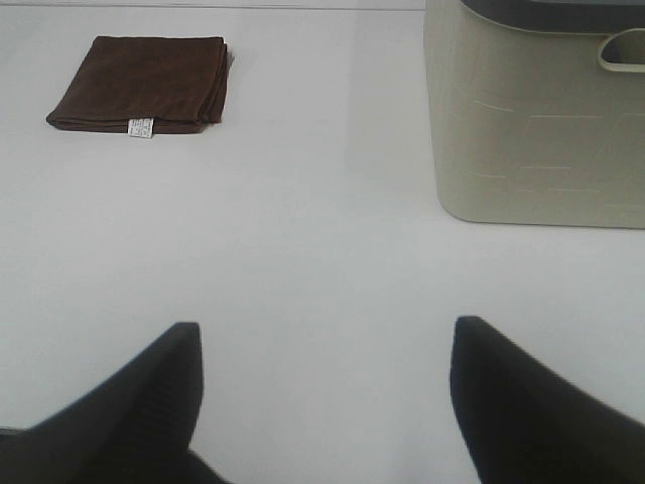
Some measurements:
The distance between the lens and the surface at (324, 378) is 14.6 in.
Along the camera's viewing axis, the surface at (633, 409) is 13.8 in out.
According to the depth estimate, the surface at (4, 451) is 2.7 in from the camera.
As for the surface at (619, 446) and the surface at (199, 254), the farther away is the surface at (199, 254).
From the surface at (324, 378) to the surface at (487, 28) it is 10.3 in.
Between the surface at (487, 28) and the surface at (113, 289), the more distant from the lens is the surface at (113, 289).
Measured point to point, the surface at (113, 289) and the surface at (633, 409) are 15.8 in apart.
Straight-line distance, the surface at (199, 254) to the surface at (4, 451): 15.0 in.
